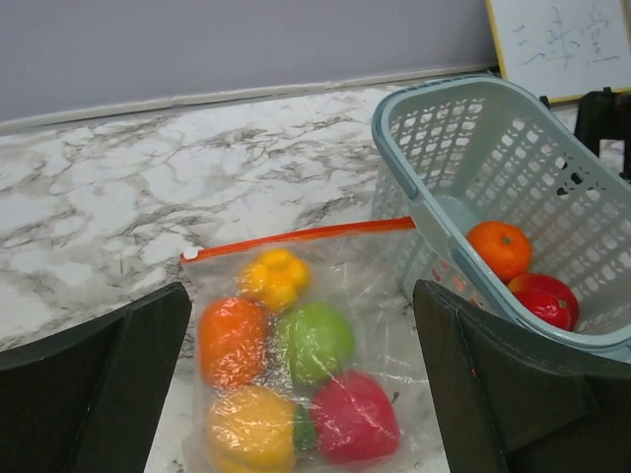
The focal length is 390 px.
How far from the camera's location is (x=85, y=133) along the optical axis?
22.03 inches

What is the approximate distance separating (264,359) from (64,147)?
44.3 centimetres

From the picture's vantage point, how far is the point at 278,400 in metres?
0.32

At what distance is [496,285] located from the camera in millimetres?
276

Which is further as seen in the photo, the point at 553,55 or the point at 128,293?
the point at 553,55

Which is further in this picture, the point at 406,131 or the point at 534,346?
the point at 406,131

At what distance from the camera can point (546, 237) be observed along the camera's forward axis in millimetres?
436

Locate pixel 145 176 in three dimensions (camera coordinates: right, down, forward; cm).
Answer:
(-23.6, -8.8, 52.3)

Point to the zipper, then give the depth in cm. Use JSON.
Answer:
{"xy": [306, 236], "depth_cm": 42.1}

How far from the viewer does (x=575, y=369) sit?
6.6cm

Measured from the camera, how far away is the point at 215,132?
0.58m

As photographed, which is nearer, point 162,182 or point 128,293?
point 128,293

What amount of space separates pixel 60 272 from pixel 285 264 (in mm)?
269

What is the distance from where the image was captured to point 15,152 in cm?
52.8

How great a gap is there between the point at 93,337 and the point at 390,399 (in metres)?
0.35

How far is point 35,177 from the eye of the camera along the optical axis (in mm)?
507

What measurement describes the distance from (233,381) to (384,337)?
0.573 feet

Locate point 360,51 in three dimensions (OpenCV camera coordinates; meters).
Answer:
(0.072, -0.331, 0.669)
